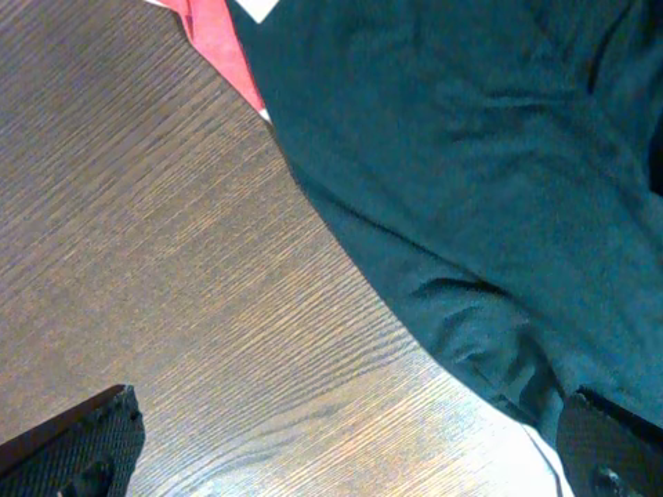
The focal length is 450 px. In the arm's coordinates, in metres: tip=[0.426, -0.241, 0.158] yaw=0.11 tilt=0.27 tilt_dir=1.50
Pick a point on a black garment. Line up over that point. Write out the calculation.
Black garment: at (535, 180)
Where the gripper would land: (336, 260)
Error right in the image ~ 0.109 m
Error up in the image ~ 0.047 m
Image right, in the arm's axes = (cos(yaw), sin(yaw)) = (cos(0.11), sin(0.11)) = (0.994, 0.110)
Image up, in the arm's axes = (-sin(yaw), cos(yaw)) = (-0.110, 0.994)
Move = error right * image right + error up * image up = 0.109 * (0.994, 0.110) + 0.047 * (-0.110, 0.994) = (0.103, 0.059) m
New position = tip + move = (0.426, -0.241) + (0.103, 0.059) = (0.529, -0.182) m
Length of the move = sqrt(0.103**2 + 0.059**2) = 0.119 m
Lined up before moving (within 0.02 m)? 0.119 >= 0.02, so no
